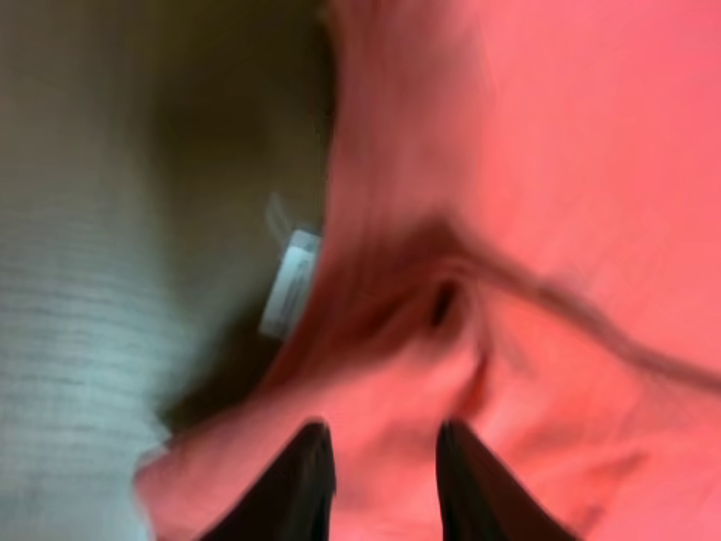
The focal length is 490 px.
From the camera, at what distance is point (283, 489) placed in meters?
0.07

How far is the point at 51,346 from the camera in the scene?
15.3cm

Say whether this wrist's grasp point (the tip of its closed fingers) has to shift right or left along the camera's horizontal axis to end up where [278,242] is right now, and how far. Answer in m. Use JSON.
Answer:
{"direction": "left", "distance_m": 0.032}

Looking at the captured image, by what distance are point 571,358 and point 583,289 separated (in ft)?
0.10

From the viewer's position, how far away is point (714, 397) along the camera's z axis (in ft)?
0.82

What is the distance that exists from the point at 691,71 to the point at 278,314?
8.16 inches

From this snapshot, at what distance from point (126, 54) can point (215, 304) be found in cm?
7.9

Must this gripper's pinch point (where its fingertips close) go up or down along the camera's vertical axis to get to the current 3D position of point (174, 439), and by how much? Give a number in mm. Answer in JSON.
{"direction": "down", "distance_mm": 24}

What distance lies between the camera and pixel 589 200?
0.666 ft

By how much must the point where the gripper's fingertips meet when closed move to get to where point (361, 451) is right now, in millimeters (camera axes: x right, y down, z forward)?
(-4, 29, 73)

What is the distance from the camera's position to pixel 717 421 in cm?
25.3

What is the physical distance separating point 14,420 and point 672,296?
269 mm

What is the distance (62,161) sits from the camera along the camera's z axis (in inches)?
5.71

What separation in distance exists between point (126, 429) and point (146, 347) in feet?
0.09

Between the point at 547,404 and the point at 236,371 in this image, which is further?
the point at 547,404

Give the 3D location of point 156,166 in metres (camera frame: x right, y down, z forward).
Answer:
(-0.062, -0.032, 0.153)

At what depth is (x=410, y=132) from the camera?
175mm

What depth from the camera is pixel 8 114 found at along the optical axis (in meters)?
0.14

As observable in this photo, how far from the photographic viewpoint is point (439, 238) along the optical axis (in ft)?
0.61

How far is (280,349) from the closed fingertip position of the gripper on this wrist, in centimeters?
8.6

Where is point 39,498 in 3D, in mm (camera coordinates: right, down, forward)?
(-102, 72, 159)

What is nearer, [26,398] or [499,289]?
[26,398]

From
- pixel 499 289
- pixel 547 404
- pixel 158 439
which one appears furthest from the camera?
pixel 547 404

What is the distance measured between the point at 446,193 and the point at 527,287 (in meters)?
0.06

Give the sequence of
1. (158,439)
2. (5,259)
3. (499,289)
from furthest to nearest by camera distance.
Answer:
(499,289) > (158,439) > (5,259)

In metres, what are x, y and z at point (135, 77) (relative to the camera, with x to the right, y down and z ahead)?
(-0.066, -0.057, 0.147)
